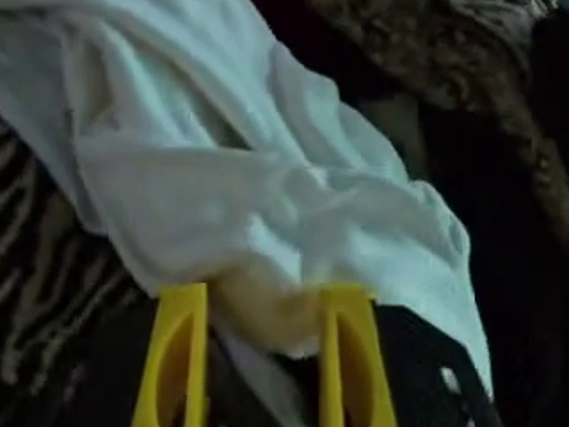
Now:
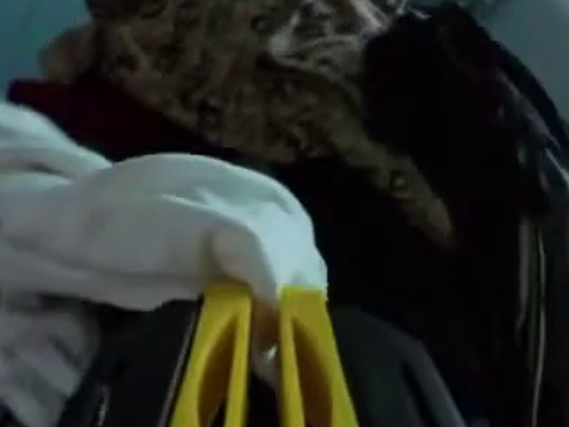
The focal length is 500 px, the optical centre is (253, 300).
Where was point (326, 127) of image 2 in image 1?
[489, 85]
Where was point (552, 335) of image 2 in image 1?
out of view
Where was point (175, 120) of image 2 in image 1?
[341, 28]
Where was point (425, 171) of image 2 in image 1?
[565, 161]
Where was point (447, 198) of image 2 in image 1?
out of view
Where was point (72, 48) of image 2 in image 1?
out of view
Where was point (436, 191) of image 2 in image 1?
out of view
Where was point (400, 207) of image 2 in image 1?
[534, 187]
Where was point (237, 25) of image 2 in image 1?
out of view
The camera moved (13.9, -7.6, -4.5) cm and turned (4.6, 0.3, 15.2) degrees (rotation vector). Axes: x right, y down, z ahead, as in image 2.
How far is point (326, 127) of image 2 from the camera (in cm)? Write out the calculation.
In image 1: (489, 85)
Lens distortion: too large to triangulate
Estimated depth: about 69.6 cm
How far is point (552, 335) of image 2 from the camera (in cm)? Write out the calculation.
In image 1: out of view, so can't triangulate
Estimated depth: about 81.3 cm
